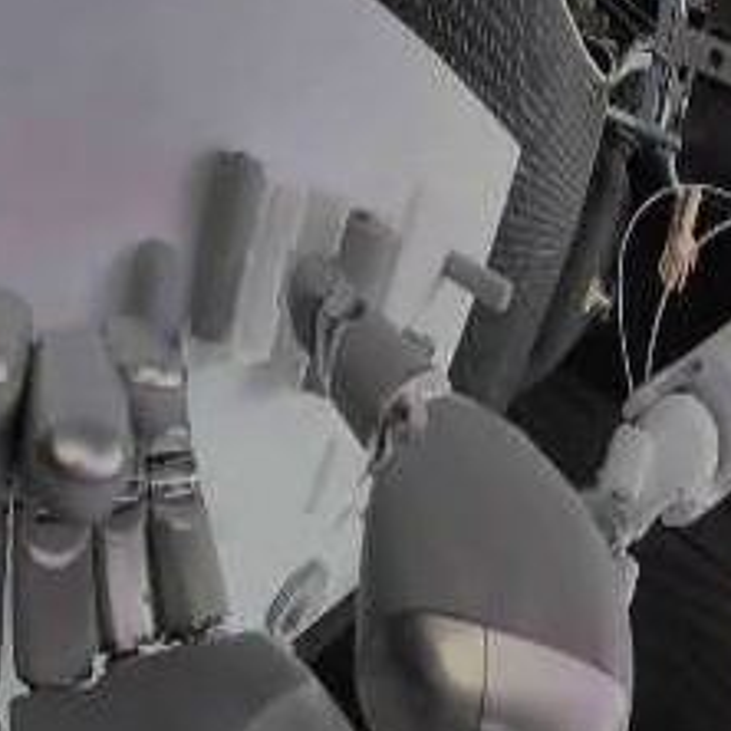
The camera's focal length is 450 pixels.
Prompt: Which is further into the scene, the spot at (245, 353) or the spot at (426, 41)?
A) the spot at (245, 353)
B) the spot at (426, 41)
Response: B

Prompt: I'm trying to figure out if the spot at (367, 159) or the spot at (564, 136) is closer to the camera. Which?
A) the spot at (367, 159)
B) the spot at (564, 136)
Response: A

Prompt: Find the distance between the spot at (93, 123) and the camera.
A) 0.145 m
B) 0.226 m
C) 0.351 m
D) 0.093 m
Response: D

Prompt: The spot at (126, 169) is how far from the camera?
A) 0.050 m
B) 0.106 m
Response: B

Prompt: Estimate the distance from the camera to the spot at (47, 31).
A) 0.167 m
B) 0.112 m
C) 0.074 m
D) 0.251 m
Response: C

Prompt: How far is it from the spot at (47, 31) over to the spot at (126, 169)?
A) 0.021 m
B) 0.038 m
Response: B

